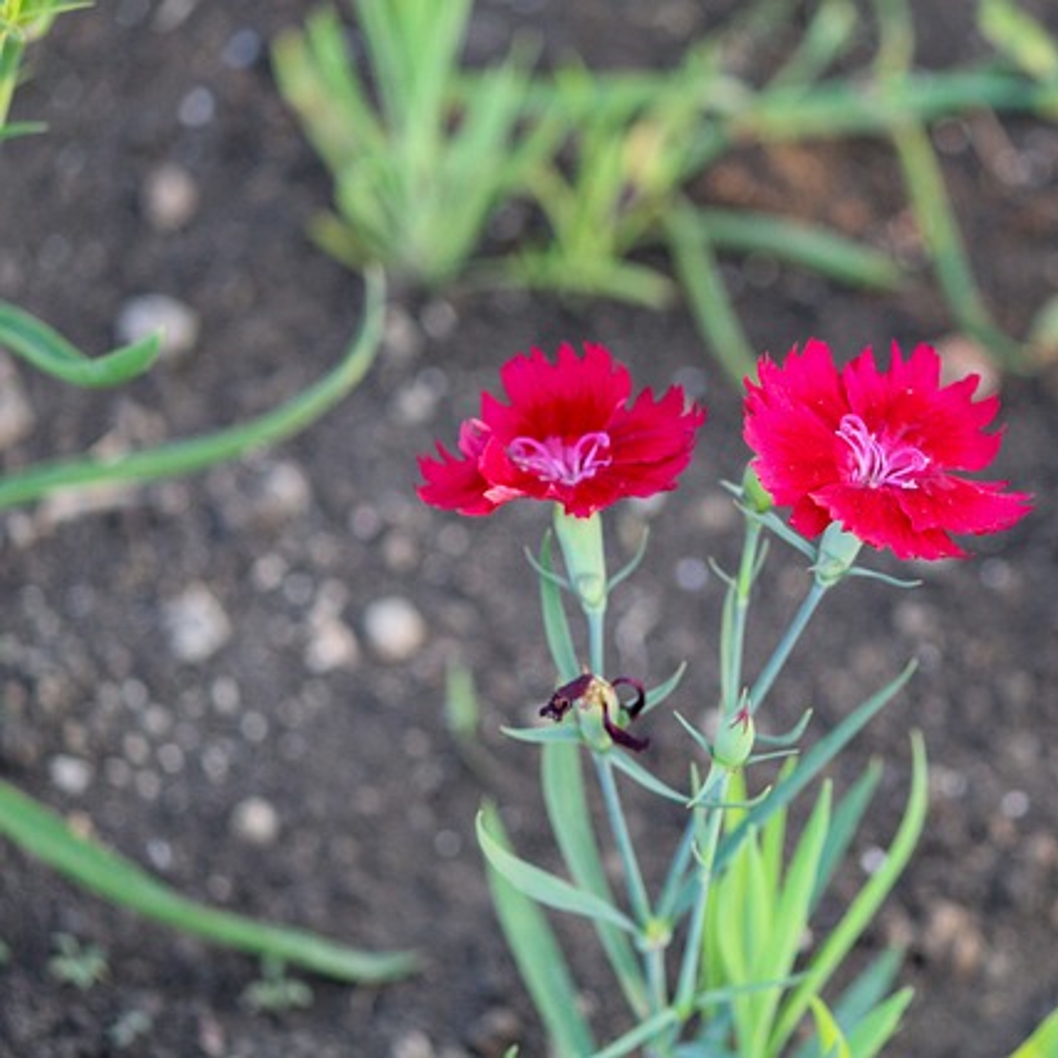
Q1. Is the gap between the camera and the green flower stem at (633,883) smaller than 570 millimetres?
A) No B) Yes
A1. B

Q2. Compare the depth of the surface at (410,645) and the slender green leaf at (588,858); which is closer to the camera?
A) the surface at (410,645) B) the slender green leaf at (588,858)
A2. B

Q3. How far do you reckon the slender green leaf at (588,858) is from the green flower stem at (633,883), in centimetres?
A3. 1.4 centimetres

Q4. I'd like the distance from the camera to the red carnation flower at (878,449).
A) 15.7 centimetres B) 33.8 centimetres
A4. B

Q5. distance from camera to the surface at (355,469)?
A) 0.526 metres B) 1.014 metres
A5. A

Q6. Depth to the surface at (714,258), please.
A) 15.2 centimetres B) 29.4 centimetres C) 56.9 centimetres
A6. C

